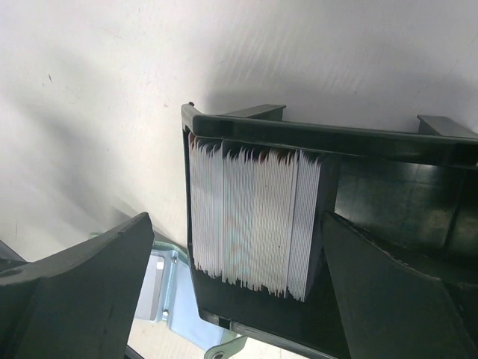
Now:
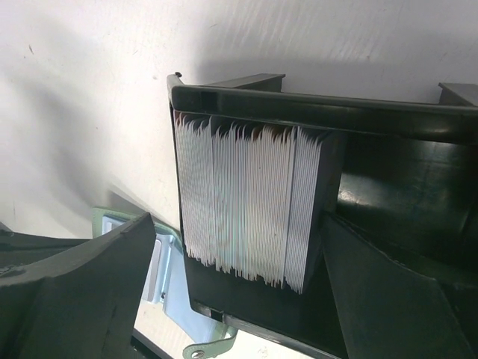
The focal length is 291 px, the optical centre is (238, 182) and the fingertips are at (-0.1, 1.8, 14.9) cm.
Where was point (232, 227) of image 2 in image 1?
[238, 241]
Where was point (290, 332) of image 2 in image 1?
[293, 337]
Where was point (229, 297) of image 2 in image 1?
[236, 306]
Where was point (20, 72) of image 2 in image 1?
[37, 98]
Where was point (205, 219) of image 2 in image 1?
[213, 234]
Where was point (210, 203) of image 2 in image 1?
[219, 219]
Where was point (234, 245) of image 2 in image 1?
[240, 258]
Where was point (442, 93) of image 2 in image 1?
[420, 124]
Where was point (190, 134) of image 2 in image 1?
[203, 156]
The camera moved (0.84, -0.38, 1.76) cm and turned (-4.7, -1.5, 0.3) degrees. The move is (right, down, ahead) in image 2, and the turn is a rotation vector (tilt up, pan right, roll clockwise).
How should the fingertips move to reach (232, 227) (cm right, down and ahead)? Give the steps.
In image 1: (238, 241)
Lens distortion: small
Without the rotation = (238, 241) rotated by (4.7, 1.5, -0.3) degrees = (246, 216)
Parallax in x = 246 - 232 = 14 px
Pixels from centre = 246 - 238 = 8 px
Depth = (focal length * move right - pixels from centre * move ahead) / parallax = (291 * 0.84 - 8 * 1.76) / 14 = (244.44 - 14.08) / 14 = 230.36 / 14 = 16.5 cm
Right of the camera = (x - centre x) * depth / focal length = (232 - 238) * 16.5 / 291 = -0.3 cm
Down from the camera = (y - centre y) * depth / focal length = (227 - 182) * 16.5 / 291 = 2.6 cm
From the fingertips = (right, down, depth) - fingertips = (-0.3, 2.6, 16.5) - (-0.1, 1.8, 14.9) = (-0.2, 0.8, 1.6) cm
Between the fingers? maybe
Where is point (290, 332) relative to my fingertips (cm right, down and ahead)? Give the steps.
In image 1: (293, 337)
Lens distortion: small
Without the rotation = (293, 337) rotated by (4.7, 1.5, -0.3) degrees = (299, 308)
Parallax in y = 308 - 332 = -24 px
Pixels from centre = 308 - 182 = 126 px
Depth = (focal length * move down - pixels from centre * move ahead) / parallax = (291 * (-0.38) - 126 * 1.76) / (-24) = (-110.58 - 221.76) / (-24) = -332.34 / (-24) = 13.8 cm
Right of the camera = (x - centre x) * depth / focal length = (290 - 238) * 13.8 / 291 = 2.5 cm
Down from the camera = (y - centre y) * depth / focal length = (332 - 182) * 13.8 / 291 = 7.1 cm
From the fingertips = (right, down, depth) - fingertips = (2.5, 7.1, 13.8) - (-0.1, 1.8, 14.9) = (2.6, 5.3, -1.1) cm
Between the fingers? no
